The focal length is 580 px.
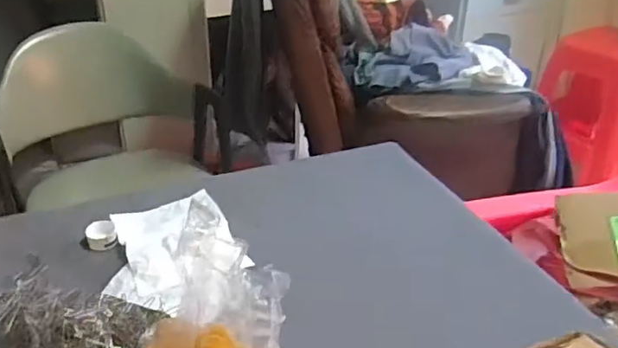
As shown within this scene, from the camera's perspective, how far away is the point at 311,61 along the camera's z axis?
1.23 m

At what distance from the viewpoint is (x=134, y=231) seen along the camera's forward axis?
2.293 feet

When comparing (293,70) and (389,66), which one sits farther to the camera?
(389,66)

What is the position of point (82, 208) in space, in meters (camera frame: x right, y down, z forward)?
(-0.313, 0.047, 0.759)

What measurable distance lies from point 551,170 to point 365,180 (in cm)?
70.5

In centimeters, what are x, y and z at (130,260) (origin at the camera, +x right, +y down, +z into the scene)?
(-21.0, 10.0, 65.3)

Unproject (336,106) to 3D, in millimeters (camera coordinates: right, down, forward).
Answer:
(54, -151, 1313)

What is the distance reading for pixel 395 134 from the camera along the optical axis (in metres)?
1.34

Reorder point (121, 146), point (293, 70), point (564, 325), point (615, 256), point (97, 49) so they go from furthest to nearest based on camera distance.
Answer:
point (121, 146)
point (97, 49)
point (293, 70)
point (615, 256)
point (564, 325)

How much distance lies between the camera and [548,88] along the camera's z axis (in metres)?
2.37

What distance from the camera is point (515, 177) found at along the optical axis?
4.611 feet

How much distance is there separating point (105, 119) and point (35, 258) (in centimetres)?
83.2

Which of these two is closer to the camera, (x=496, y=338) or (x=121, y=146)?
(x=496, y=338)

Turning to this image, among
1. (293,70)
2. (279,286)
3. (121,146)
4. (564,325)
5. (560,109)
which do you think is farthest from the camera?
(560,109)

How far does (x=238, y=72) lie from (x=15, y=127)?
560mm

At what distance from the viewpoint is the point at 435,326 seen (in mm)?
730

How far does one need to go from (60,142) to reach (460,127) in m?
1.05

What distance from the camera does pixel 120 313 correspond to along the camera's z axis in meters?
0.55

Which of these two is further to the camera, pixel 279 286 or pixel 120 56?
pixel 120 56

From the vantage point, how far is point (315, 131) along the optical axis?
4.220 feet

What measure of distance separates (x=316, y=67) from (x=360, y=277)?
1.928 ft

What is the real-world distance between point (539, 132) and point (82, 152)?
118.0 cm

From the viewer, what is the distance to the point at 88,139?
161.3cm
